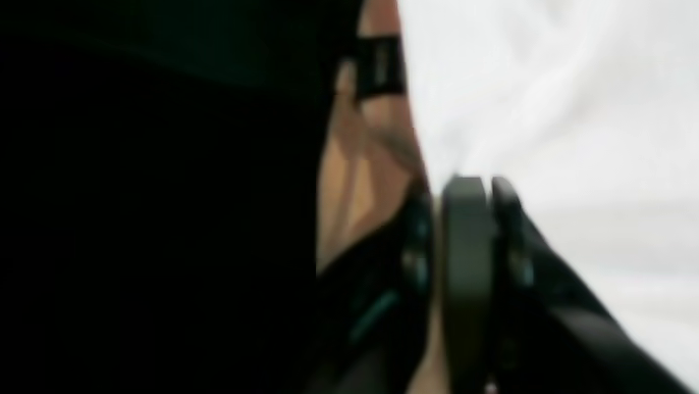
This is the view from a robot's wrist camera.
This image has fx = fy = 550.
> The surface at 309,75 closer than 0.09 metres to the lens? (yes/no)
No
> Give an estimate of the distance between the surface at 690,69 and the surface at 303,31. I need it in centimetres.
About 10.1 centimetres
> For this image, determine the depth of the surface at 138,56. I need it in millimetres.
About 161 millimetres
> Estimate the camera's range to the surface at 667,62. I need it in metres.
About 0.128 metres
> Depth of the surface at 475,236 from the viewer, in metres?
About 0.096 metres
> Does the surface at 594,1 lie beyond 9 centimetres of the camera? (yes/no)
Yes
